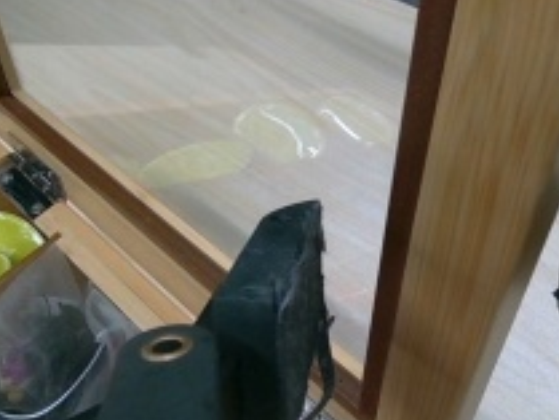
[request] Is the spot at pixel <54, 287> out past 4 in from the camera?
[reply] Yes.
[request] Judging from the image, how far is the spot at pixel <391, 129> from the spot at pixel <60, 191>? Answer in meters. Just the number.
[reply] 0.169
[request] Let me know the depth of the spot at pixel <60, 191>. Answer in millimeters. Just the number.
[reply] 227
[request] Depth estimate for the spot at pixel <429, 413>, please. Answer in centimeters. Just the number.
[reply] 11.3
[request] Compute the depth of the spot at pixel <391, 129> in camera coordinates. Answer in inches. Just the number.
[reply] 12.4
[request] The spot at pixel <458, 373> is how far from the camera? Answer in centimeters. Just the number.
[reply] 9.8
